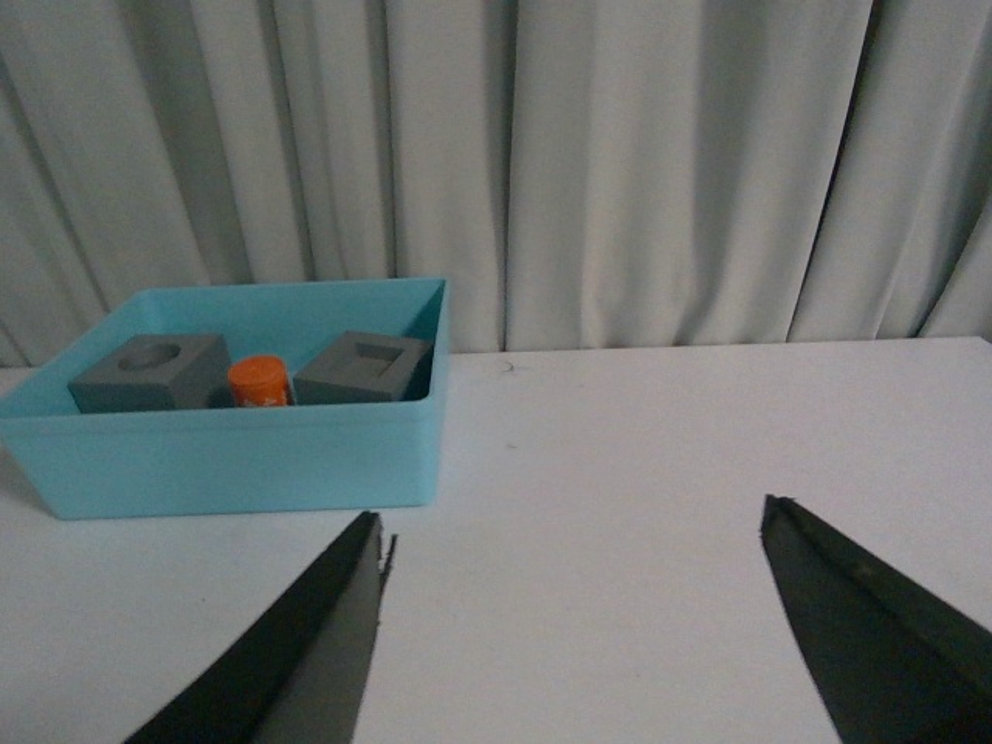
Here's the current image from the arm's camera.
left or right of the jaws: the box at (x=352, y=456)
A: left B: right
A
How should I move, left or right, to get my gripper in line with the orange cylinder at (x=259, y=378)?
A: right B: left
B
Project the fingertip-to-box at (x=352, y=456) vector onto the approach axis: how long is it?
A: 286 millimetres B: 135 millimetres C: 1288 millimetres D: 608 millimetres
A
Distance the end effector must still advance to draw even with the orange cylinder at (x=259, y=378)?
A: 354 millimetres B: 243 millimetres C: 166 millimetres D: 517 millimetres
A
